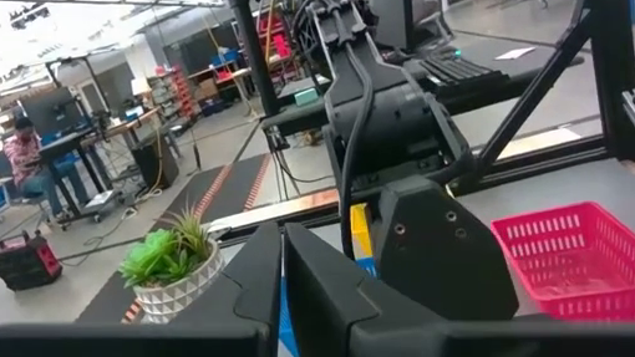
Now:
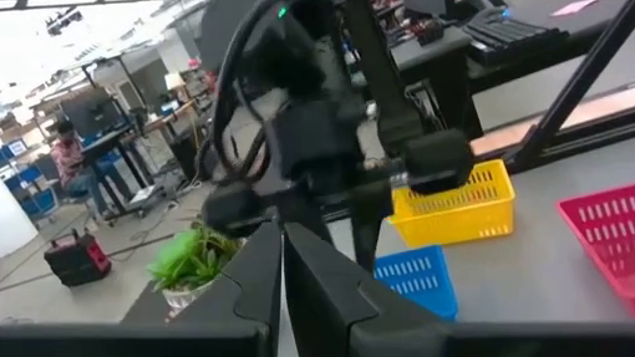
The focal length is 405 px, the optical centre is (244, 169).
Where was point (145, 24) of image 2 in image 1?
[114, 27]
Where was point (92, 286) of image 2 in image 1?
[40, 291]
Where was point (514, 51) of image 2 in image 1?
[463, 88]
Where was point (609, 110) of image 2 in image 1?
[537, 146]
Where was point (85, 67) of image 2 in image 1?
[49, 64]
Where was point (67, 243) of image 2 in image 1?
[17, 244]
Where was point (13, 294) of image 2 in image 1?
out of view
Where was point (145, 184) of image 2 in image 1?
[103, 189]
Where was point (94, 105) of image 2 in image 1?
[56, 104]
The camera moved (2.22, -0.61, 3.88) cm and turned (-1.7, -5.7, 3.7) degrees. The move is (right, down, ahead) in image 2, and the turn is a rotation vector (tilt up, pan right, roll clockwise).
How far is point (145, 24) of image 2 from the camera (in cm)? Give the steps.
Same point in image 1: (114, 27)
Lens distortion: small
Without the rotation = (114, 27) rotated by (1.7, 5.7, -3.7) degrees = (147, 25)
Parallax in x = 147 − 145 = 2 px, too small to triangulate
Estimated depth ≈ 486.2 cm
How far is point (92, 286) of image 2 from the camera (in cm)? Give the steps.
Same point in image 1: (40, 291)
Lens distortion: small
Without the rotation = (40, 291) rotated by (1.7, 5.7, -3.7) degrees = (97, 284)
Parallax in x = 97 − 92 = 5 px, too small to triangulate
Estimated depth ≈ 338.0 cm
